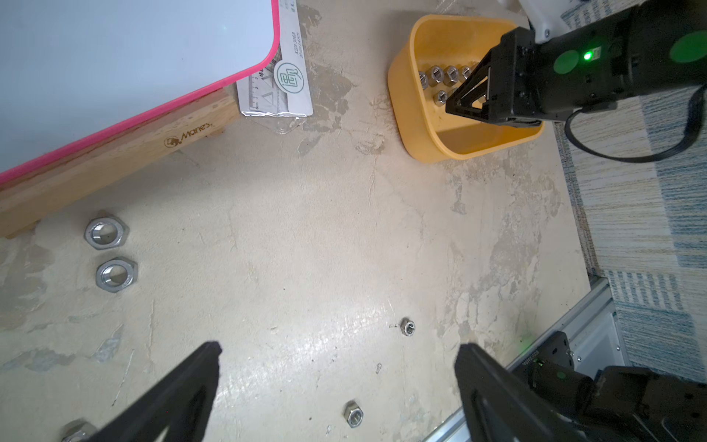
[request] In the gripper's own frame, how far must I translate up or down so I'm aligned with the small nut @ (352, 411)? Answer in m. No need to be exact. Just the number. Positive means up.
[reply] -0.21
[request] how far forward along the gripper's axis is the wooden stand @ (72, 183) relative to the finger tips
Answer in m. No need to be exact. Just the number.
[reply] 0.08
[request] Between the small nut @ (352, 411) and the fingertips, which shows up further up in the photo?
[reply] the fingertips
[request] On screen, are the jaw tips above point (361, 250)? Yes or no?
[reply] no
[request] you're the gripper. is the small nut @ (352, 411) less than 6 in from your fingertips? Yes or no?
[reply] no
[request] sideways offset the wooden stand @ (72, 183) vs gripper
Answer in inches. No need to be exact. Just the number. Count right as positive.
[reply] -7
